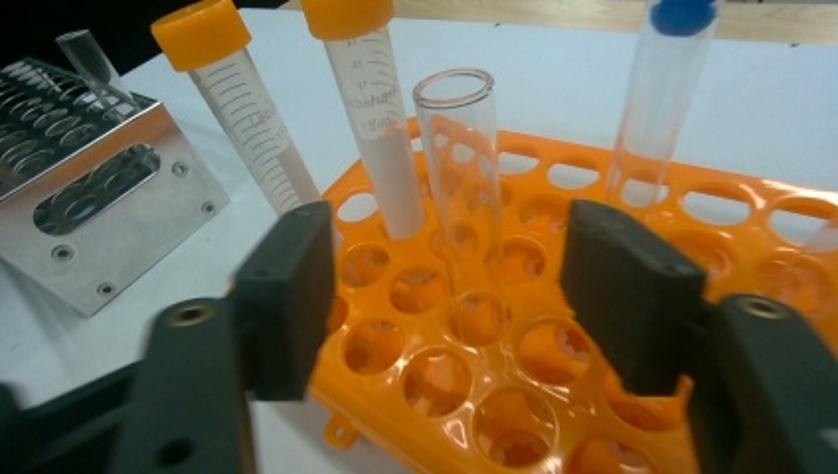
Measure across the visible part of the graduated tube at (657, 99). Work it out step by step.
Actual size ≈ 1.4 cm
Opposite edges: (628, 93), (688, 107)
Size in pixels = sqrt((688 - 628)^2 + (107 - 93)^2) = 62 px
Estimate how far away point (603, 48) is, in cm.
29.8
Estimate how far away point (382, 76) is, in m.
0.110
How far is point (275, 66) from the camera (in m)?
0.412
